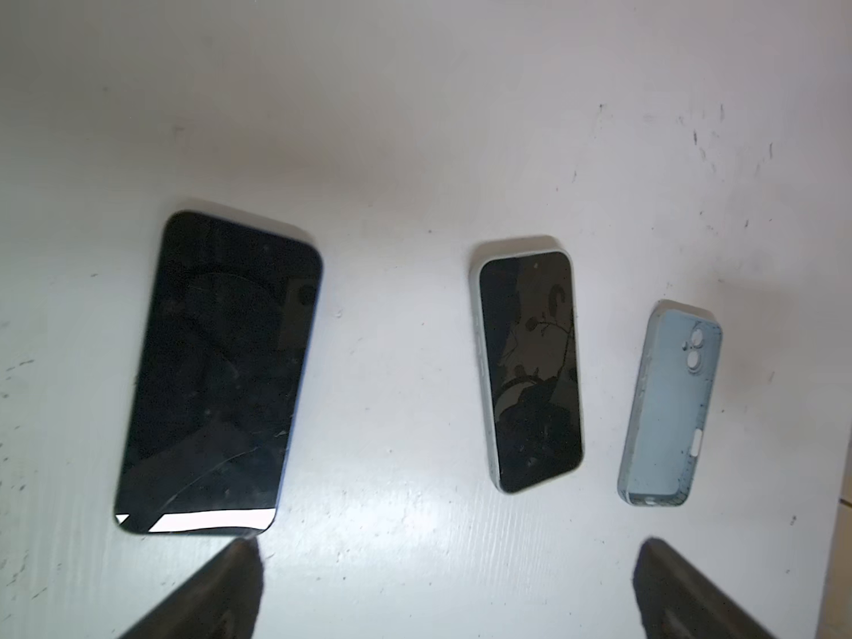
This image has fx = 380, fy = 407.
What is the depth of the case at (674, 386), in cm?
29.7
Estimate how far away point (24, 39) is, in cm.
15.7
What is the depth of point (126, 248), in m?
0.176
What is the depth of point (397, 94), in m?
0.215
